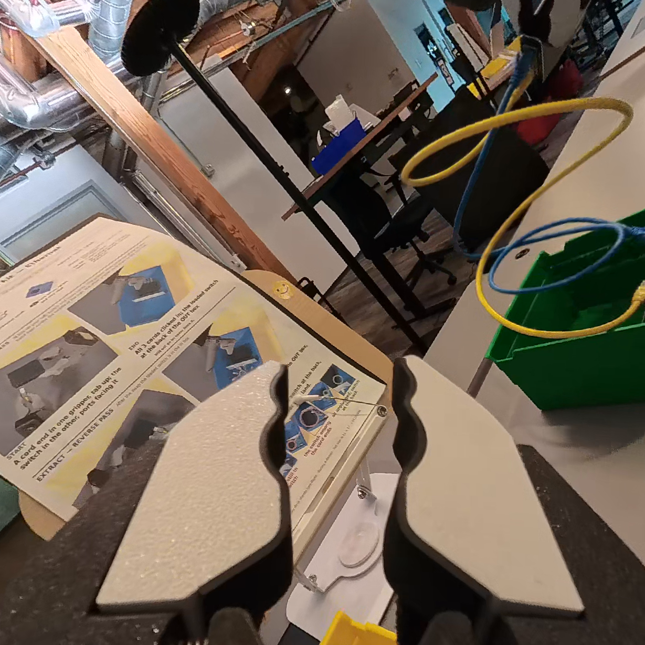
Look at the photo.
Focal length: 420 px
### Tell me how far it is between point [567, 66] and point [287, 519]. (in cm)
The direct distance between point [567, 66] and point [287, 519] works out to 582.3 centimeters.

### What's the straight distance from point [508, 54] over to point [543, 494]? (in cm)
Point [508, 54] and point [543, 494] sit about 510.0 centimeters from each other.

### Tell which is farther away: point [567, 66] or point [143, 582].
For point [567, 66] versus point [143, 582], the deeper object is point [567, 66].

### how far point [534, 583] from point [143, 582]
(in cm)
Going straight from point [534, 583] to point [143, 582] covers 6.0 centimeters.

### Point [508, 54] and point [543, 494]: which one is nearer to the camera?
Checking point [508, 54] against point [543, 494], the one with less depth is point [543, 494].

### Depth-wise, point [287, 519] or point [387, 290]: which comes first?
For point [287, 519] versus point [387, 290], closer to the camera is point [287, 519].

### Point [534, 583] is how far from the camera? (in cm)
From the viewpoint of this photo, point [534, 583] is 5.7 centimeters away.

